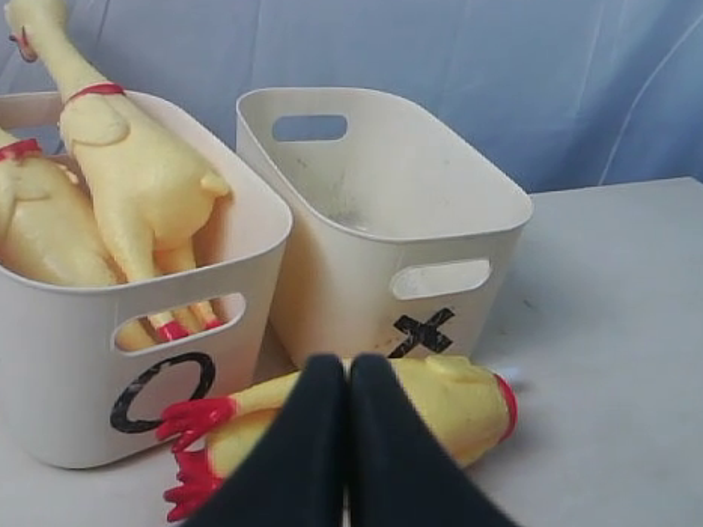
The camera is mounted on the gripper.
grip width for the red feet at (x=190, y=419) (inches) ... 0.8
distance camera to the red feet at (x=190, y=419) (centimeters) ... 42.8
